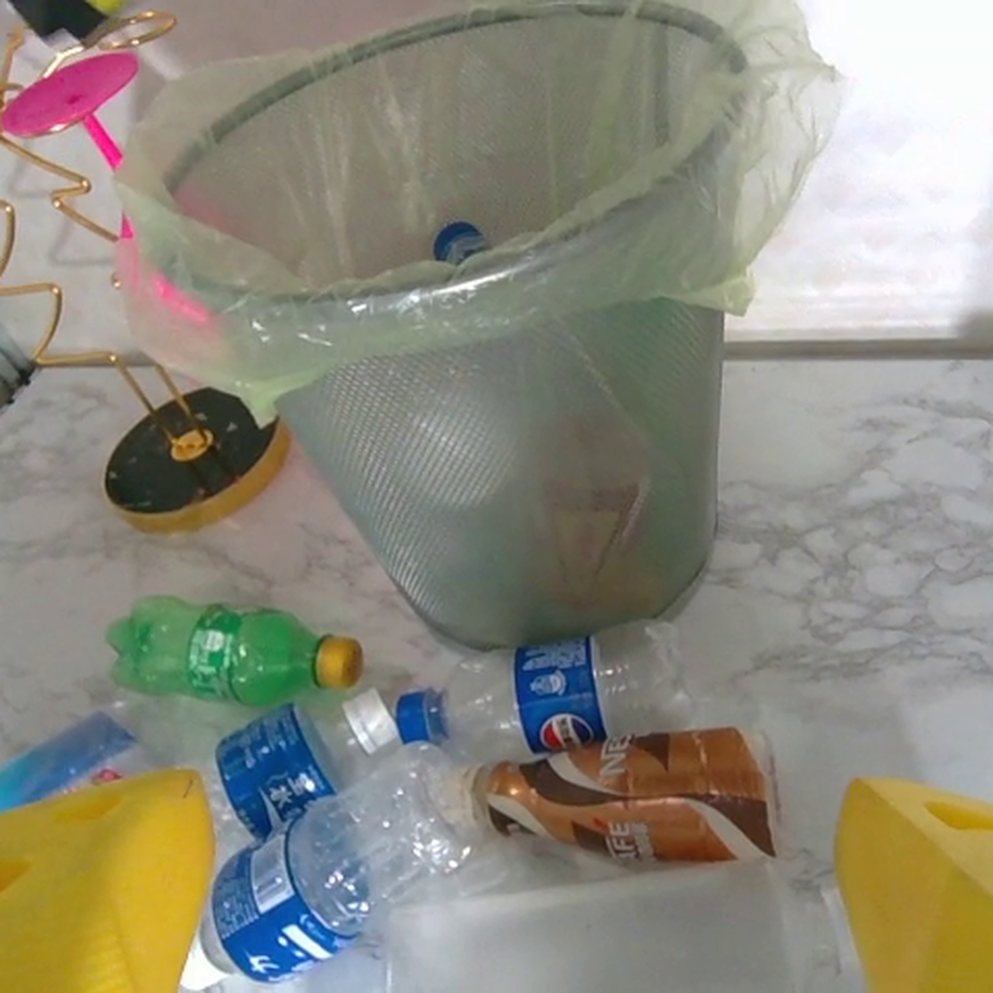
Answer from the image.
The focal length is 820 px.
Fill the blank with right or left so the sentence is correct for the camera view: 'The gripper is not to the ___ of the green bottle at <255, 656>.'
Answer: left
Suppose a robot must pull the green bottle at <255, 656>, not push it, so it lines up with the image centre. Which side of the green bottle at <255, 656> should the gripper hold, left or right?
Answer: right
